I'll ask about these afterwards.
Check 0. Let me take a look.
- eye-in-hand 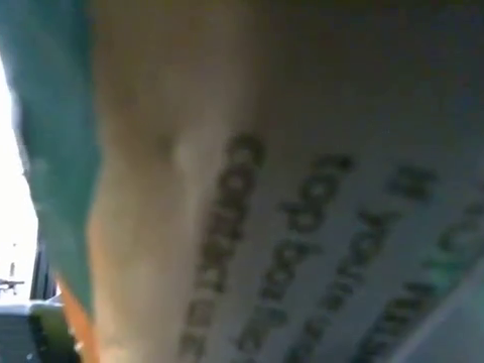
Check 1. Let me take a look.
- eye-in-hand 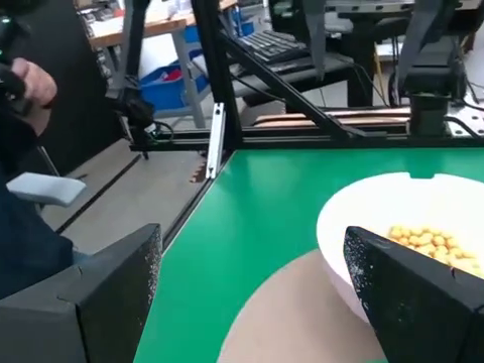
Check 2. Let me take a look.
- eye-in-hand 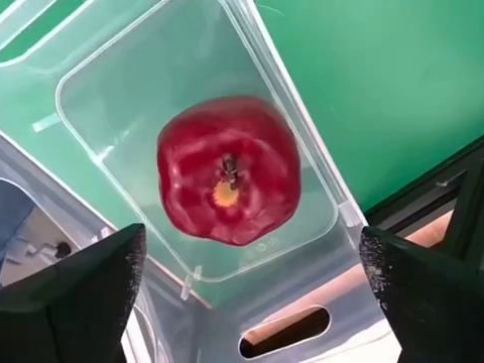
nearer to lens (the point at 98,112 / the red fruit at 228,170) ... red fruit at 228,170
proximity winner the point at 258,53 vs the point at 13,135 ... point at 258,53
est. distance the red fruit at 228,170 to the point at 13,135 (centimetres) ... 18
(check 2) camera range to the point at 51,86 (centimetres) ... 20
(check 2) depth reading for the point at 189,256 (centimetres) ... 25
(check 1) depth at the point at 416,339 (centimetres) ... 7
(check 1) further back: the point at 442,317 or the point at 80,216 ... point at 80,216
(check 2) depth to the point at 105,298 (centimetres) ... 7
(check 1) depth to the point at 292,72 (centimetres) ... 93
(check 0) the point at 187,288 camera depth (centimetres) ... 5
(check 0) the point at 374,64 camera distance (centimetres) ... 4
